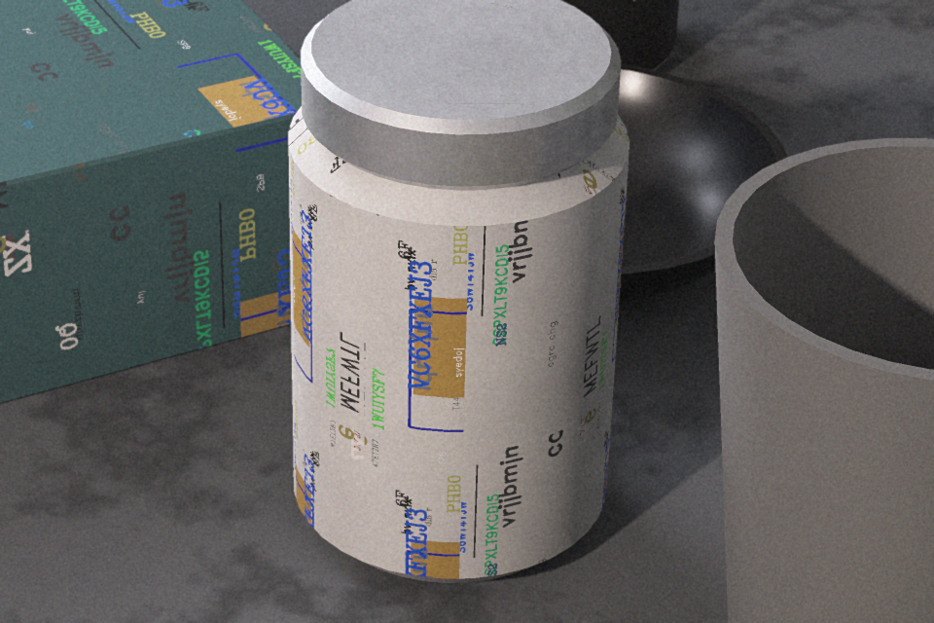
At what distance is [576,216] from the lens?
494mm

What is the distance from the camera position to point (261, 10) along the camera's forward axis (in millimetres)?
757

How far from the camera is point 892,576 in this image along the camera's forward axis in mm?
436

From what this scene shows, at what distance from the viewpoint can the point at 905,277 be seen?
1.585 ft

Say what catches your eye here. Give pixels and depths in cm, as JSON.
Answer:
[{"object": "jar", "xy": [455, 281], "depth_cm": 49.1}]

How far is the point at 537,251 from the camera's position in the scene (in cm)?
49.2

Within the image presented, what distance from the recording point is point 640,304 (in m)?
0.630

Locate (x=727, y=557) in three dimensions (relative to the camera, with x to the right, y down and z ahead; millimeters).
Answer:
(48, 45, 475)

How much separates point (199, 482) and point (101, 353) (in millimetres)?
47

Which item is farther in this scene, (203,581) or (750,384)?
(203,581)

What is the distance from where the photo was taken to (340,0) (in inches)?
30.06

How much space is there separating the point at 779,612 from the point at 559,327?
3.10 inches

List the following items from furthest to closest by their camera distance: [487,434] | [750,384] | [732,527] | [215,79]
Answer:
[215,79], [487,434], [732,527], [750,384]

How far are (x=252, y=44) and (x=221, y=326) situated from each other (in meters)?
0.068

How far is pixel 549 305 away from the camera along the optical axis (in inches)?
19.71

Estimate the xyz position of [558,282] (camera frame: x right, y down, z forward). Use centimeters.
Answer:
(1.8, -0.6, 49.9)

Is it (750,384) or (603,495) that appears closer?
(750,384)

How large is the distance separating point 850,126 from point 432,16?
0.736 ft
